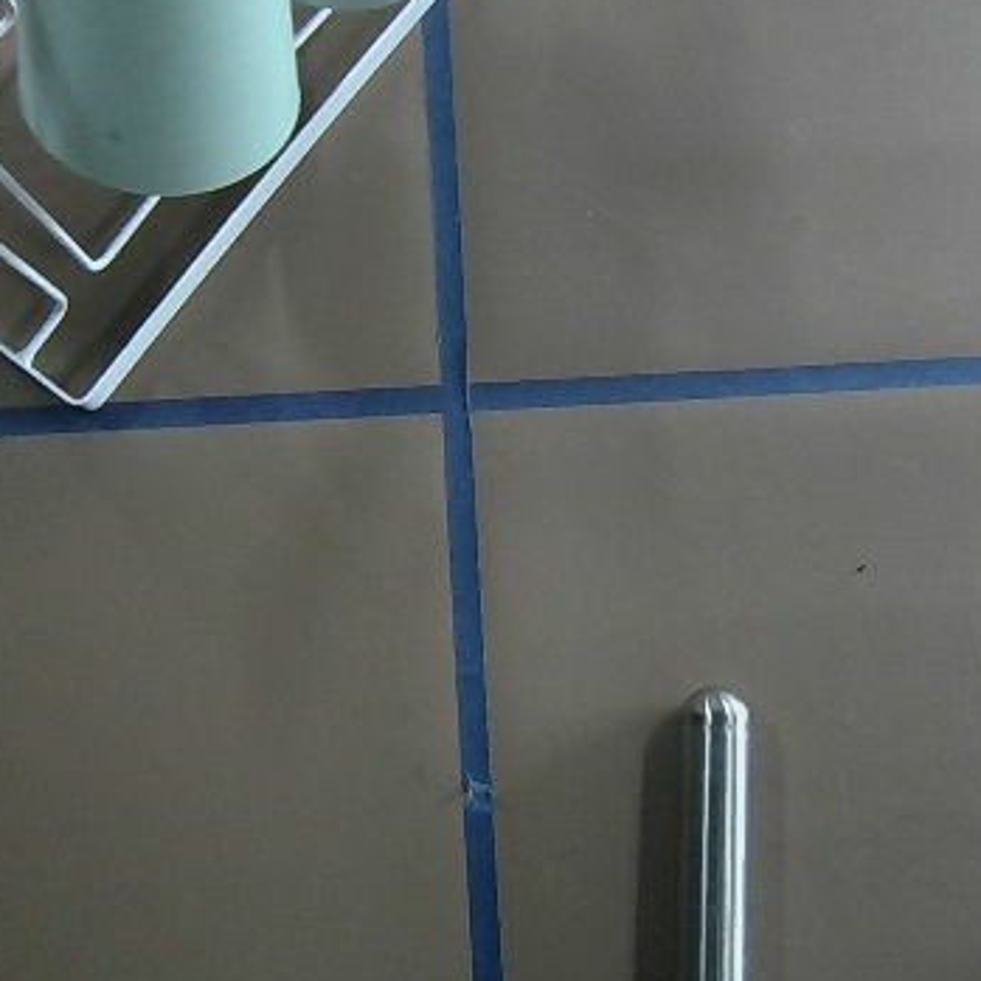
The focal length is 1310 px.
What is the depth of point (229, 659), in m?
0.436
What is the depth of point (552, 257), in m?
0.452
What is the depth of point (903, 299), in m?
0.456
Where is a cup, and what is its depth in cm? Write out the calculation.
Location: (156, 37)
Opposite edges: (21, 9), (290, 9)
Size in the image = 290 − 21 = 269 px
Actual size ≈ 6.5 cm
Distance = focal length × actual size ÷ size in the image = 1310 × 6.5 ÷ 269 = 31.7 cm
